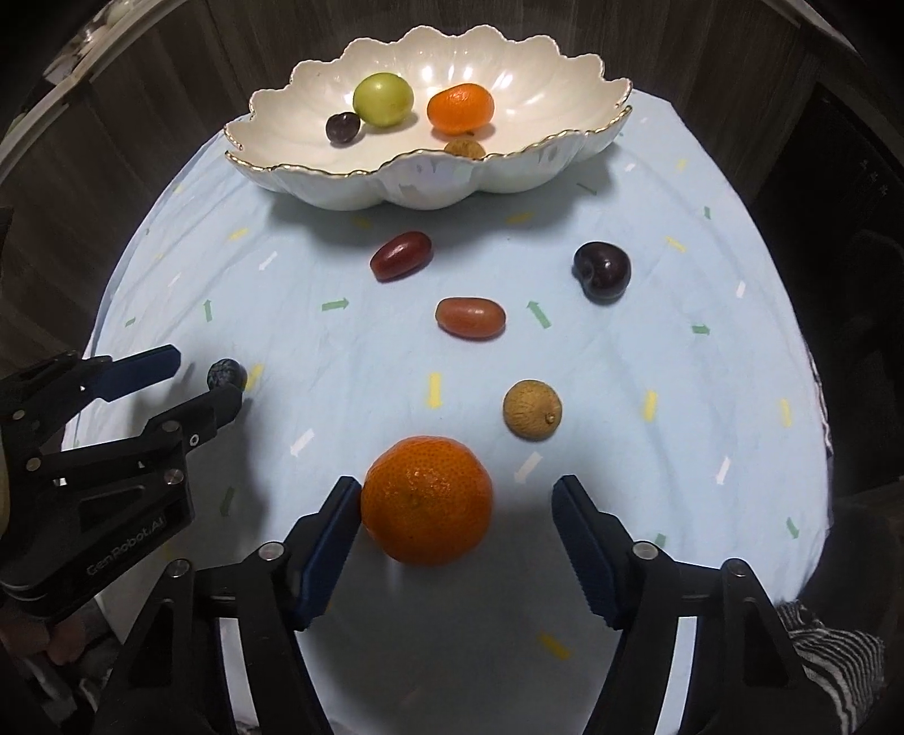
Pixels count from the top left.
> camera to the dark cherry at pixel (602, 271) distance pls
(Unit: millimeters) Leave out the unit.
147
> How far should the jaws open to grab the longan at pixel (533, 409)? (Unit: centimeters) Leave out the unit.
2
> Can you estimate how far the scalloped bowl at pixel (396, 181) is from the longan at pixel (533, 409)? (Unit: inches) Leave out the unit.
4
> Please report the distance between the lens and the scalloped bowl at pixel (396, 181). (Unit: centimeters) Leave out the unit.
13
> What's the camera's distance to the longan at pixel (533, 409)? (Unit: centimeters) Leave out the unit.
13
